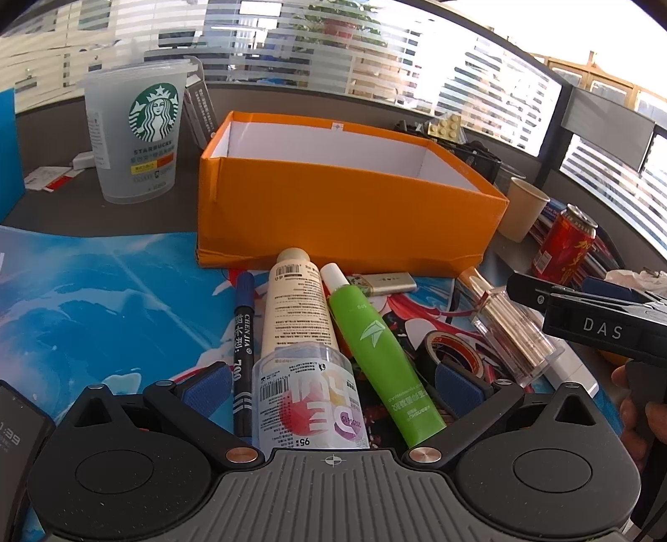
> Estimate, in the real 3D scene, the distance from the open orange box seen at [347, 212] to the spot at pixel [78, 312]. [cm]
approx 24.1 centimetres
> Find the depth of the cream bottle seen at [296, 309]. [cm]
Approximately 20.8 centimetres.
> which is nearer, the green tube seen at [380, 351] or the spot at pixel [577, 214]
The green tube seen at [380, 351] is the nearer one.
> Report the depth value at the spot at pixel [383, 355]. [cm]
The spot at pixel [383, 355] sits about 20.0 centimetres away.
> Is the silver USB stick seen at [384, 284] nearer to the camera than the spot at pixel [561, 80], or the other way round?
Pretty sure it's the silver USB stick seen at [384, 284].
